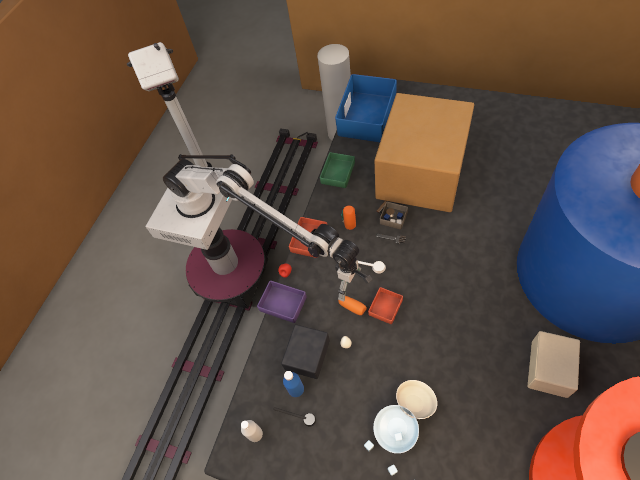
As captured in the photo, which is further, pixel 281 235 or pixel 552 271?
pixel 281 235

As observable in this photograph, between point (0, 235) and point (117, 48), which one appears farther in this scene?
point (117, 48)

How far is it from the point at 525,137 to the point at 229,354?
2.03 m

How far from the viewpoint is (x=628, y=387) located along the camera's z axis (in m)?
1.38

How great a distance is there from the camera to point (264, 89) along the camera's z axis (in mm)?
4051

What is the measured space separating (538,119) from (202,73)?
281.8 centimetres

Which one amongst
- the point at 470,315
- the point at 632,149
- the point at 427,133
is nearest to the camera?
the point at 632,149

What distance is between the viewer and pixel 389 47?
3.42 m

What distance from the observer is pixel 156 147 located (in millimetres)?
3833

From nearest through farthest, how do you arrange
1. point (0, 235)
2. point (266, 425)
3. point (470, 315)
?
point (266, 425), point (470, 315), point (0, 235)

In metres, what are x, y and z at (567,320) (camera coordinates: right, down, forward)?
(0.983, 0.320, 1.960)

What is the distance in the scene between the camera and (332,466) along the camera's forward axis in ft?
6.08

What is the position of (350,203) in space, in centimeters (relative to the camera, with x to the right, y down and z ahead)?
(15.4, -18.4, 248.6)

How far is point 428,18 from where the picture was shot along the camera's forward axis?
315.1 cm

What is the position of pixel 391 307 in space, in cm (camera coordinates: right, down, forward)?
(31.3, 29.6, 216.1)

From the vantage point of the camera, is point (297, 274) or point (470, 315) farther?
point (297, 274)

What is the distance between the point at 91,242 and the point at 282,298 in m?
1.85

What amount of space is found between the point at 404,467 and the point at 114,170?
9.378 ft

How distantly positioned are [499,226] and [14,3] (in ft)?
9.01

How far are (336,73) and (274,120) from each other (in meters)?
0.87

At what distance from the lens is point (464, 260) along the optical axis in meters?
2.25

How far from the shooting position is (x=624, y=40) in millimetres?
2895

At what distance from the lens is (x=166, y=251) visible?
3305mm
